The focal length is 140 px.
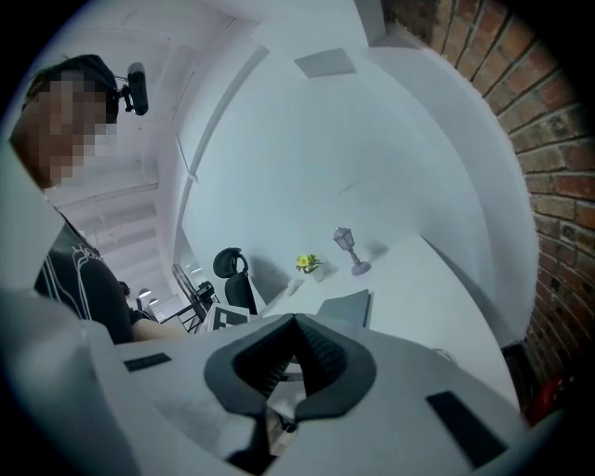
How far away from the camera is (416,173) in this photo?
38.9 centimetres

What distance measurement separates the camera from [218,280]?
1.48 metres

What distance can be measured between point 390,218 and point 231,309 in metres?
0.58

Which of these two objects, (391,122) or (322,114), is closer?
(391,122)

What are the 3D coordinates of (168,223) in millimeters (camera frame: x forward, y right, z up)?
(1982, -2320, 305)

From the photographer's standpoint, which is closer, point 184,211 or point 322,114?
point 322,114

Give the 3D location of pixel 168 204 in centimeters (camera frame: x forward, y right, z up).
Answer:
(173.1, -206.1, 58.2)

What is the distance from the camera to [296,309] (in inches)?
20.26

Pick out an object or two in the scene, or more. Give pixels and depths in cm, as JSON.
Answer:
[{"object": "notebook", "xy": [345, 305], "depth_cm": 33.8}]

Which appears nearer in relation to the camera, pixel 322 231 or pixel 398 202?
pixel 398 202

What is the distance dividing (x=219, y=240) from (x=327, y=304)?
1.15m

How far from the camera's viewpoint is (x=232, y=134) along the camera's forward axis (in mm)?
771

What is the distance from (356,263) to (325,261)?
21.1 centimetres

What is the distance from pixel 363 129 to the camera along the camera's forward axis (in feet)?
1.42

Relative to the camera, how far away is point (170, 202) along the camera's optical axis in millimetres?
1661

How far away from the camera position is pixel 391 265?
15.56 inches

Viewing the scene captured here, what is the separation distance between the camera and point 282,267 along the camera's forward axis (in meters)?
0.87

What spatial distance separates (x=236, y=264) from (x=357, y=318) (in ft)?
2.51
